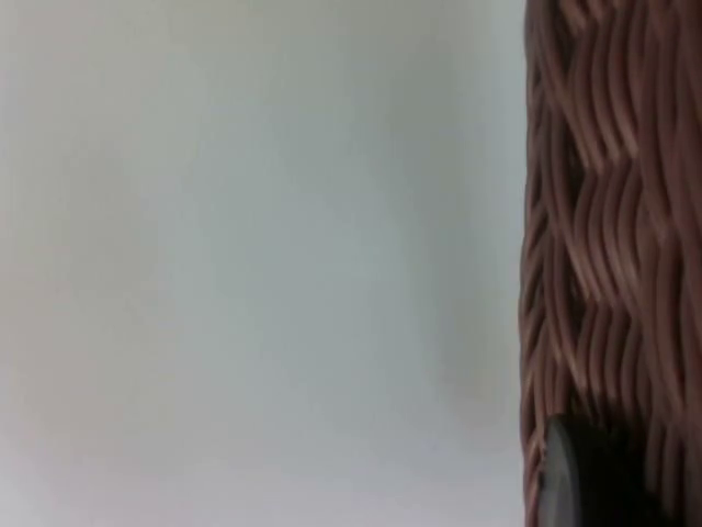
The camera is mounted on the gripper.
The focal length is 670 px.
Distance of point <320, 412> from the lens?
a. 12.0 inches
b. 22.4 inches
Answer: a
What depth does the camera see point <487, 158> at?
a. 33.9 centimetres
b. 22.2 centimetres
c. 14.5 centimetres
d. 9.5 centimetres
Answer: a
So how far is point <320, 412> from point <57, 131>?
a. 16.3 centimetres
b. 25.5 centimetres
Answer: a
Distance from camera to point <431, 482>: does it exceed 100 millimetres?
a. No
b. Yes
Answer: b
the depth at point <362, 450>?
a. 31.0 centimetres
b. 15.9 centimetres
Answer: a
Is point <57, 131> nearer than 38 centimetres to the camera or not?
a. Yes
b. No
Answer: a
